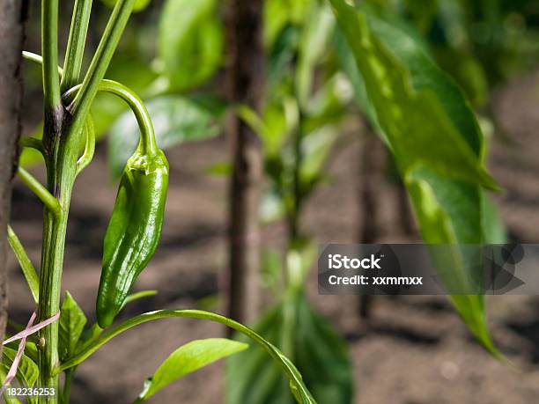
The longest measurement of the hanging green pepper at (133, 214) is around 87 mm.
The estimated width of the pepper stem at (136, 109) is 5 mm.
The breadth of the pointed green leaf at (70, 326) is about 10 mm.
The camera sees the pepper stem at (136, 109) at a depth of 384 mm.
